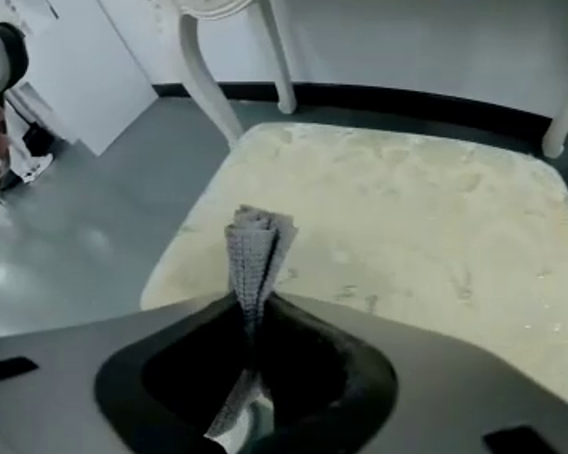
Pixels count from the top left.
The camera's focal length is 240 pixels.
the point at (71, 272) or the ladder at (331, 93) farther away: not in frame
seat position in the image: (421, 242)
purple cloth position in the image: purple cloth not visible
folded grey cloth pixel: (258, 245)
